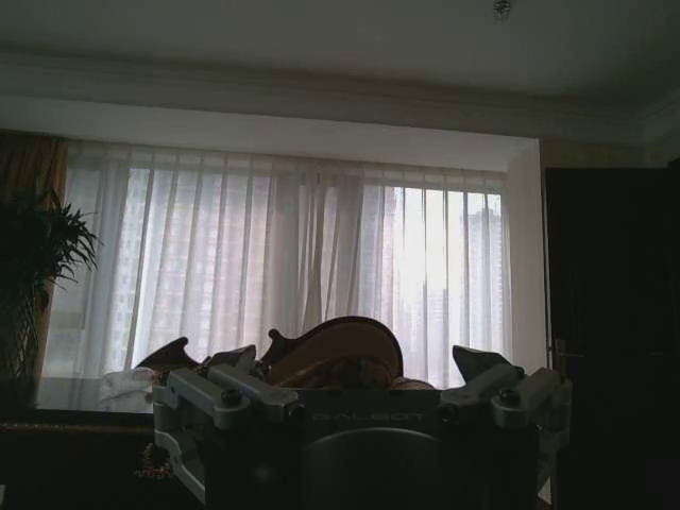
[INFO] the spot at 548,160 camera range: 2.5m
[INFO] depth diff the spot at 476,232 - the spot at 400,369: 0.8m
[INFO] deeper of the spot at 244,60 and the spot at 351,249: The spot at 351,249
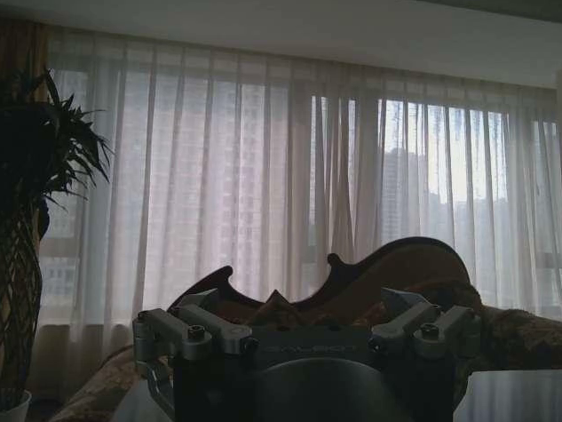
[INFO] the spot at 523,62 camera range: 2.2m
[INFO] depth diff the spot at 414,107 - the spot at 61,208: 0.5m
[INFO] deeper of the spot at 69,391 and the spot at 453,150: The spot at 453,150
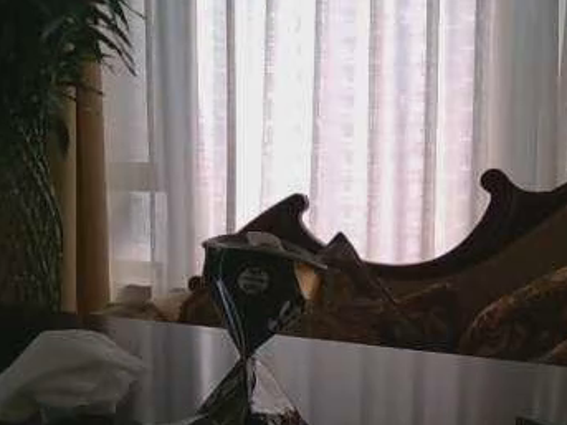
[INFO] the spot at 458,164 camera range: 2.2m
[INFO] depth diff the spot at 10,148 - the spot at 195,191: -0.6m
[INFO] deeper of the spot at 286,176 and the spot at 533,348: The spot at 286,176
